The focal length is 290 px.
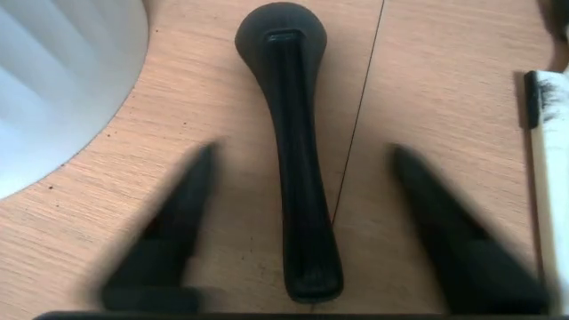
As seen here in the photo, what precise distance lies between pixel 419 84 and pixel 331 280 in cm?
10.6

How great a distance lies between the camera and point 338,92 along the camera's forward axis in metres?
0.148

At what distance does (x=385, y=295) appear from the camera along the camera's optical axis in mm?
119

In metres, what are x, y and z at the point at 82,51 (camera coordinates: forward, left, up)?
(0.119, 0.083, 0.044)

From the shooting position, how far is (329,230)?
0.112 m

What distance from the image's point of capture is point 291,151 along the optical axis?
0.389ft

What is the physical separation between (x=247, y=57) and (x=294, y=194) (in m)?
0.068

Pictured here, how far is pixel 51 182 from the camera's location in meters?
0.140

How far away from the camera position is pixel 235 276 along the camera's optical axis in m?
0.123

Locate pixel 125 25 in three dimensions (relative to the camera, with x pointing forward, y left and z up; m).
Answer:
(0.140, 0.076, 0.065)

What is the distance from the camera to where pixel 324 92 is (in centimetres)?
14.9

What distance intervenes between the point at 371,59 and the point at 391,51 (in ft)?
0.039

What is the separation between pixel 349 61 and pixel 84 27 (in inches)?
4.77

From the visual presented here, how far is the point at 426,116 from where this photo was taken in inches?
5.59

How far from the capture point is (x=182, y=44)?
15.9cm

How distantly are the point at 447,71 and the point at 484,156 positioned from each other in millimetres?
47

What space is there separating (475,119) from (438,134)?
0.020 m

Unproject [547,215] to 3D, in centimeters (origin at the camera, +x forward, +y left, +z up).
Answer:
(11.9, -11.0, -2.4)
